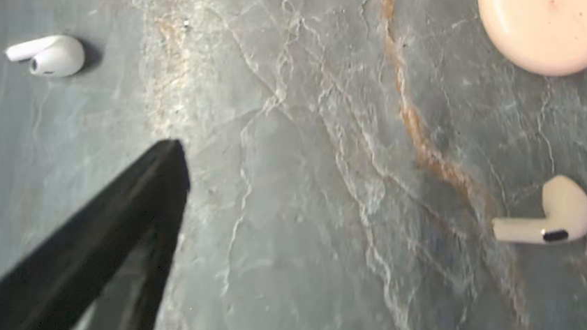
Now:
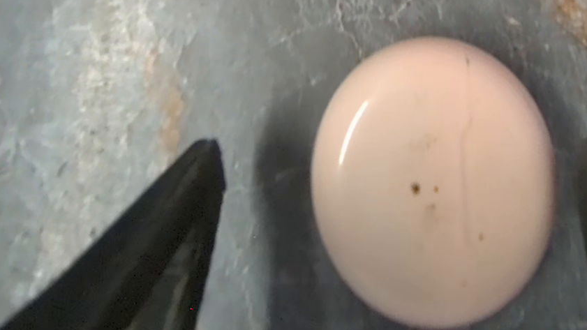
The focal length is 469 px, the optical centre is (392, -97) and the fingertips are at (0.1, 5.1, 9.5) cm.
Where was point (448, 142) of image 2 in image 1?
out of view
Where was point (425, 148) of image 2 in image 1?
out of view
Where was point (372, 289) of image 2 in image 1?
[524, 56]
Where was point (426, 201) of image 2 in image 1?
out of view
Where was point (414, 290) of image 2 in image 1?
[547, 42]
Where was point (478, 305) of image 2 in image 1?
[585, 52]
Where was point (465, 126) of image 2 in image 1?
out of view
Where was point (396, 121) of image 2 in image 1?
out of view
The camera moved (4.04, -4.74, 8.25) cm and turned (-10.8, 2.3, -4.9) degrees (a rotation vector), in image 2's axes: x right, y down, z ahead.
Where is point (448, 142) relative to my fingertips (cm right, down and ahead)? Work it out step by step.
Same point in image 1: out of view, so can't triangulate
Estimated depth ≈ 9.1 cm
Right of the camera ≈ 1.1 cm
Down from the camera ≈ 4.3 cm
From the fingertips = (right, down, depth) − fingertips = (1.1, 4.3, 9.1) − (0.1, 5.1, 9.5) = (1.0, -0.8, -0.4) cm
Would closing now pinch that exact spot? yes
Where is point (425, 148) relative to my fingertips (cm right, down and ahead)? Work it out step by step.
Same point in image 1: out of view, so can't triangulate
Estimated depth ≈ 9.1 cm
Right of the camera ≈ 0.7 cm
Down from the camera ≈ 4.4 cm
From the fingertips = (right, down, depth) − fingertips = (0.7, 4.4, 9.1) − (0.1, 5.1, 9.5) = (0.6, -0.7, -0.4) cm
Would closing now pinch that exact spot? yes
